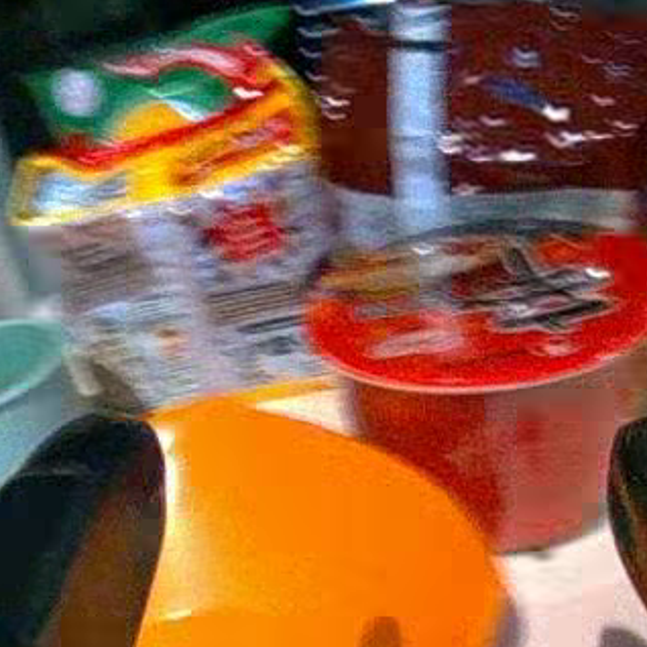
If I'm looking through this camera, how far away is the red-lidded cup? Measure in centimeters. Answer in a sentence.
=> It's 25.7 cm away.
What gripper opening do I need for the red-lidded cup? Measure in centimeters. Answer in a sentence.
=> I'd say 9.7 cm.
